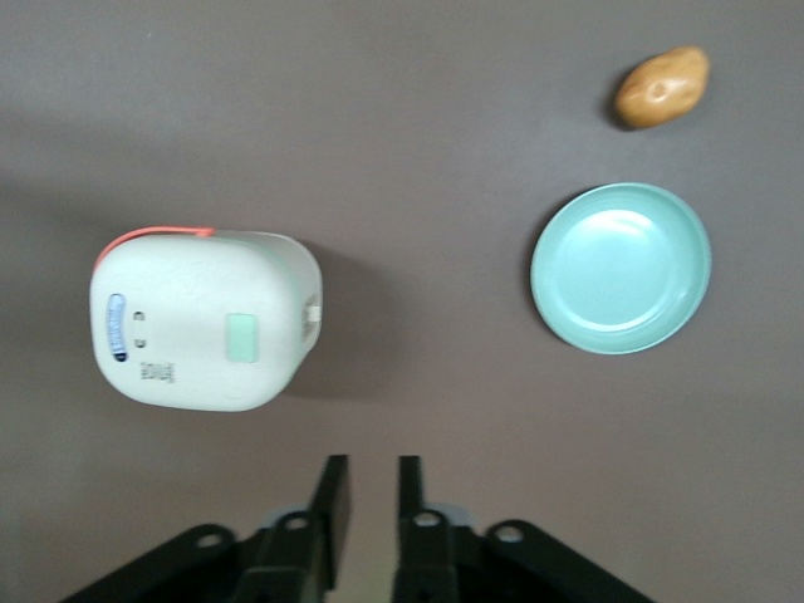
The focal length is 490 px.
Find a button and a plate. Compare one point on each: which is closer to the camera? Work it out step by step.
Button: at (241, 325), depth ≈ 42.8 cm
Plate: at (621, 266), depth ≈ 56.5 cm
Depths: 42.8 < 56.5
Answer: button
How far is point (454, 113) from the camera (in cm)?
55.1
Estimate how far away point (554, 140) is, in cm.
55.0
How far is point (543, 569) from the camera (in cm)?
9.0
